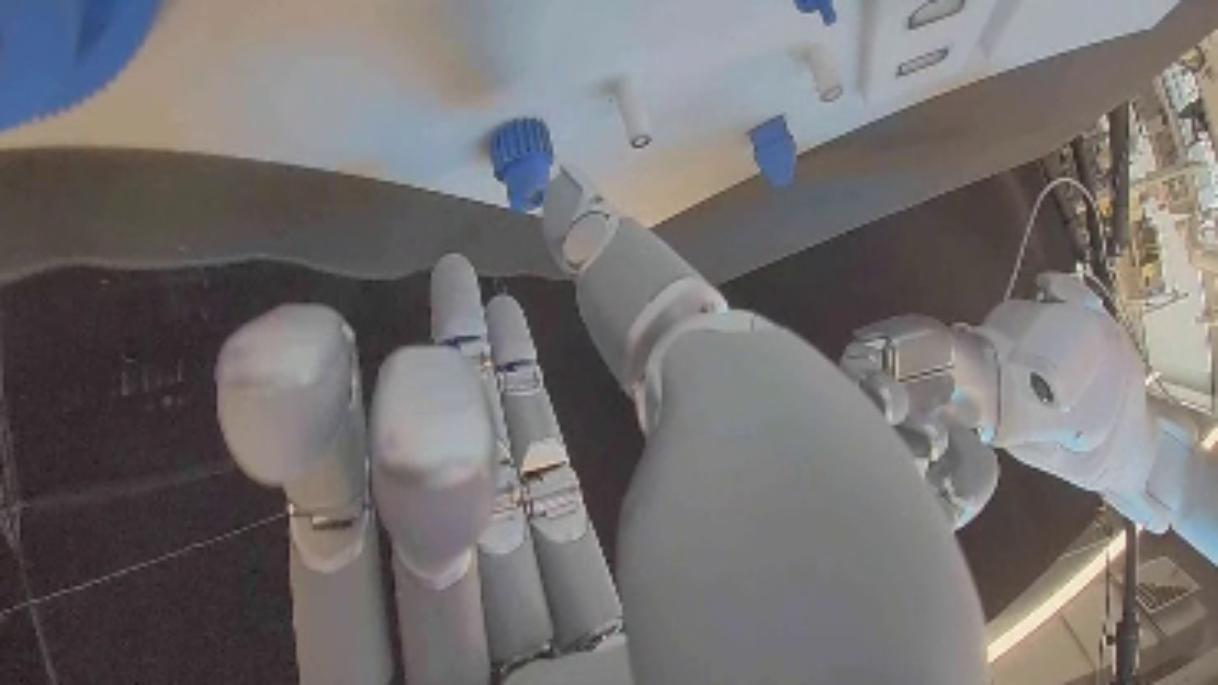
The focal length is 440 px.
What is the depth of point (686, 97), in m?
0.16
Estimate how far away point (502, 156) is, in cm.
14.1
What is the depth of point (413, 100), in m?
0.11
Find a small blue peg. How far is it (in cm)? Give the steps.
Location: (521, 156)
Edges: (495, 173), (553, 159)
Span in pixels = √((553 - 495)² + (173 - 159)²) = 60 px
True span ≈ 2.0 cm
Distance from the camera = focal length · true span / span in pixels = 440 · 2.0 / 60 = 14.7 cm
